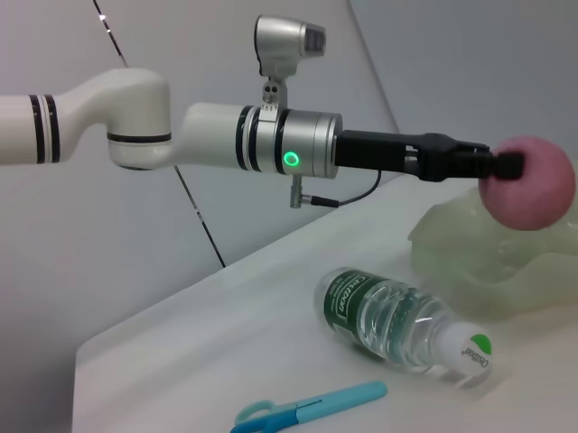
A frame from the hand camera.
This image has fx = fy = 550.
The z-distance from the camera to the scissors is 411 millimetres.
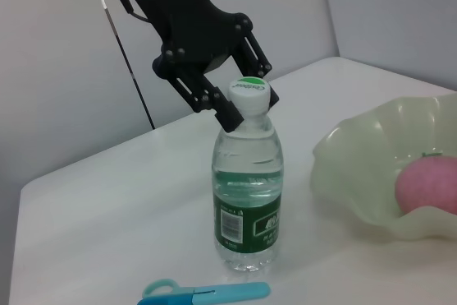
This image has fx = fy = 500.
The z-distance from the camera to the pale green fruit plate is 520 millimetres.
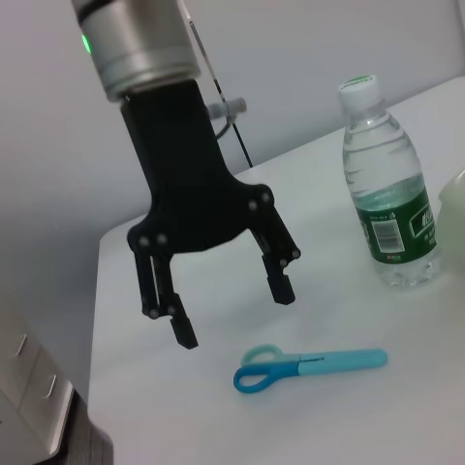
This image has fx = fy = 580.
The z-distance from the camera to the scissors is 462 millimetres.
